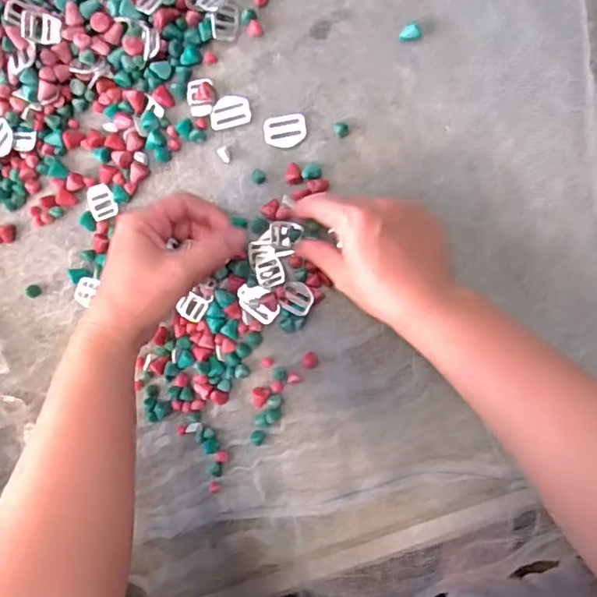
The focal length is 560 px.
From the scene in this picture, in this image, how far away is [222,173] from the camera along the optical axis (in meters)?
0.452

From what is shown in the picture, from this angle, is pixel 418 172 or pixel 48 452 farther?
pixel 418 172

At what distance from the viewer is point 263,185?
1.468 ft

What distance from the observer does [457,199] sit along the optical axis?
0.425 m

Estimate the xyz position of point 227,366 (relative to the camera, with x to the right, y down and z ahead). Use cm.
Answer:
(-5.9, 5.6, 46.0)

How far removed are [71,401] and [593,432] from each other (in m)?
0.288

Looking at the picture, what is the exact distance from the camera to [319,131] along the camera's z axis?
44.0cm

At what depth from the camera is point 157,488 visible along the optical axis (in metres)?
0.475

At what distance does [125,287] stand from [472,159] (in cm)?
27.0

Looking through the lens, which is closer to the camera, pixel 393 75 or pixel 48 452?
pixel 48 452

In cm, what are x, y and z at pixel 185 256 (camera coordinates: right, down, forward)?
(-7.4, -2.8, 36.4)

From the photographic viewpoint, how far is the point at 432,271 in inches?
14.29

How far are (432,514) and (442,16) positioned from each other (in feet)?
1.260

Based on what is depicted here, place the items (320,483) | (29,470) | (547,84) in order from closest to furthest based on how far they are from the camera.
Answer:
1. (29,470)
2. (547,84)
3. (320,483)

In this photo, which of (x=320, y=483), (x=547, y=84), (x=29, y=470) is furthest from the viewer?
(x=320, y=483)

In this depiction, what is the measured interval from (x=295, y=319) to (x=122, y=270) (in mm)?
146

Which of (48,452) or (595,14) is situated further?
(595,14)

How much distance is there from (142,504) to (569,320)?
0.377 m

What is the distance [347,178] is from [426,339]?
0.158 m

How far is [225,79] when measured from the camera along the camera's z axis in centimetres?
44.5

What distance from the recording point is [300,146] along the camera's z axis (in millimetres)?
442

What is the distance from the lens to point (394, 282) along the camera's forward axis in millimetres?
355

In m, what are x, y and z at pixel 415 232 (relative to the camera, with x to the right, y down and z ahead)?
(0.077, -0.043, 0.364)
